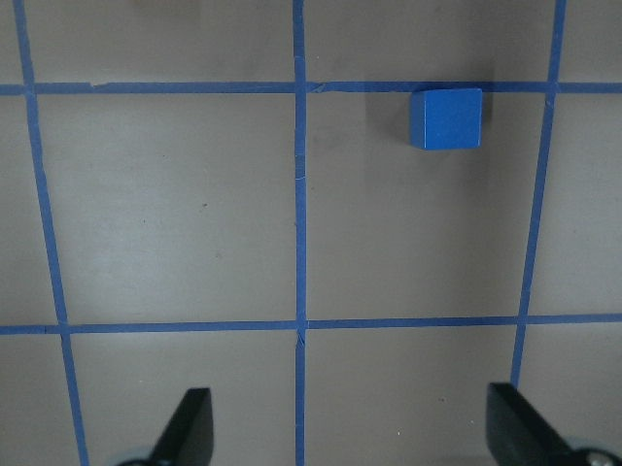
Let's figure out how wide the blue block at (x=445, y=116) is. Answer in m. 0.062 m
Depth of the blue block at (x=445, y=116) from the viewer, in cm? 38.1 cm
